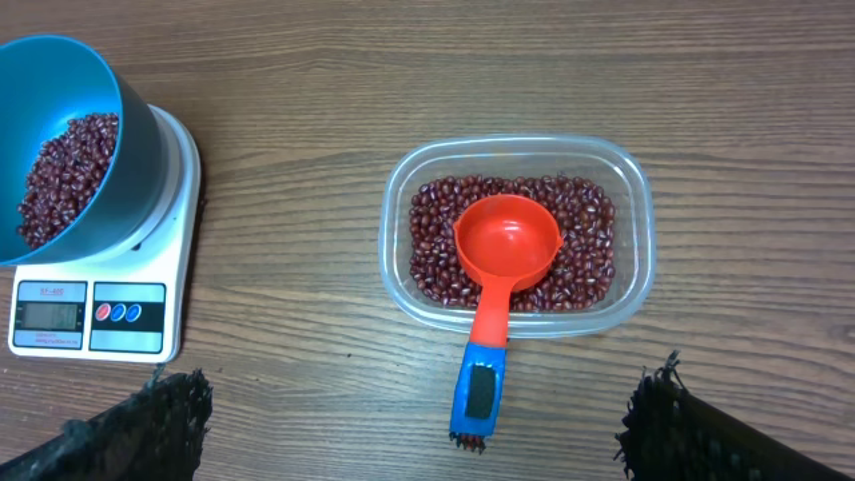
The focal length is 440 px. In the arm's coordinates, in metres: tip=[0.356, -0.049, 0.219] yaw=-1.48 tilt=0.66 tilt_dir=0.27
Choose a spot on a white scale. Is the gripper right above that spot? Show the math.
White scale: pixel (96, 305)
Going straight down, the gripper lands at: (461, 361)
Gap right in the image ≈ -0.304 m
Gap up in the image ≈ 0.037 m
Image right, in the arm's axes = (cos(yaw), sin(yaw)) = (cos(-1.48), sin(-1.48)) = (0.091, -0.996)
Image up, in the arm's axes = (-sin(yaw), cos(yaw)) = (0.996, 0.091)
Move = gap right × image right + gap up × image up = -0.304 × (0.091, -0.996) + 0.037 × (0.996, 0.091) = (0.009, 0.306) m
New position = tip + move = (0.356, -0.049) + (0.009, 0.306) = (0.365, 0.257) m
Distance to move = √(0.009² + 0.306²) = 0.306 m
Lined up (within 0.02 m)? 0.306 ≥ 0.02, so no
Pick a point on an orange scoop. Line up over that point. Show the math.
Orange scoop: pixel (509, 241)
Going straight down, the gripper lands at: (461, 361)
Gap right in the image ≈ 0.030 m
Gap up in the image ≈ 0.077 m
Image right, in the arm's axes = (cos(yaw), sin(yaw)) = (cos(-1.48), sin(-1.48)) = (0.091, -0.996)
Image up, in the arm's axes = (-sin(yaw), cos(yaw)) = (0.996, 0.091)
Move = gap right × image right + gap up × image up = 0.030 × (0.091, -0.996) + 0.077 × (0.996, 0.091) = (0.079, -0.023) m
New position = tip + move = (0.356, -0.049) + (0.079, -0.023) = (0.435, -0.072) m
Distance to move = √(0.079² + (-0.023)²) = 0.082 m
Already lined up (within 0.02 m)? 0.082 ≥ 0.02, so no
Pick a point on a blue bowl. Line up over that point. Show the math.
Blue bowl: pixel (60, 84)
Going straight down, the gripper lands at: (461, 361)
Gap right in the image ≈ -0.320 m
Gap up in the image ≈ 0.210 m
Image right, in the arm's axes = (cos(yaw), sin(yaw)) = (cos(-1.48), sin(-1.48)) = (0.091, -0.996)
Image up, in the arm's axes = (-sin(yaw), cos(yaw)) = (0.996, 0.091)
Move = gap right × image right + gap up × image up = -0.320 × (0.091, -0.996) + 0.210 × (0.996, 0.091) = (0.180, 0.338) m
New position = tip + move = (0.356, -0.049) + (0.180, 0.338) = (0.536, 0.289) m
Distance to move = √(0.180² + 0.338²) = 0.383 m
Already lined up (within 0.02 m)? 0.383 ≥ 0.02, so no
